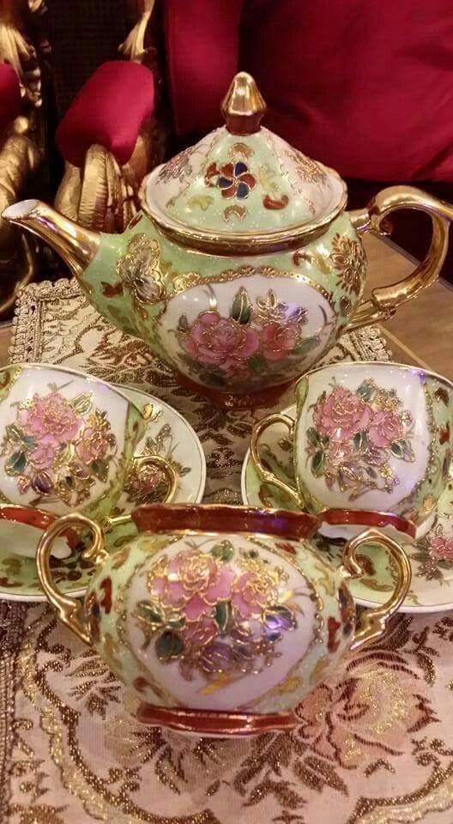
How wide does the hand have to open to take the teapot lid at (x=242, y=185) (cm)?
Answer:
10.8 centimeters
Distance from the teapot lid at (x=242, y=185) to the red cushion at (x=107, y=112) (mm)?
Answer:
319 millimeters
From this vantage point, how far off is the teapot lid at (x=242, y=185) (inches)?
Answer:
23.8 inches
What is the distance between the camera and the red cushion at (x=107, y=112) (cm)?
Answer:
88.4 centimeters
